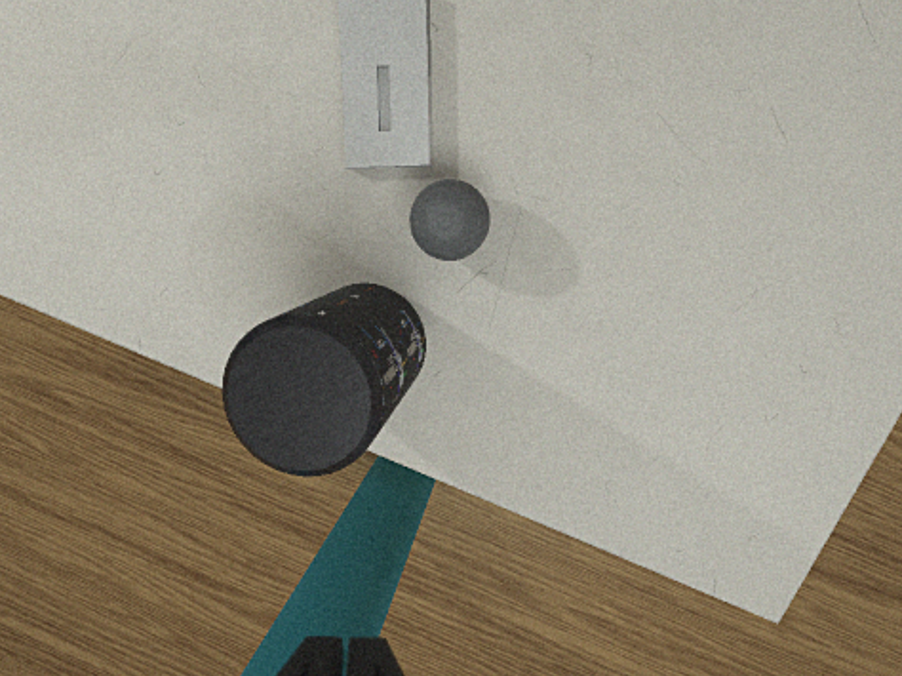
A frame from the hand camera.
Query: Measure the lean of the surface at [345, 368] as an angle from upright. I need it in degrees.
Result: ~90°.
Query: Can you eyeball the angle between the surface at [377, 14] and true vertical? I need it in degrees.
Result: ~90°.
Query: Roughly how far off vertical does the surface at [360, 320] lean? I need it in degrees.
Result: ~0°.
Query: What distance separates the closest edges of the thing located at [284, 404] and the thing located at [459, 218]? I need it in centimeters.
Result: ~2.8 centimeters.
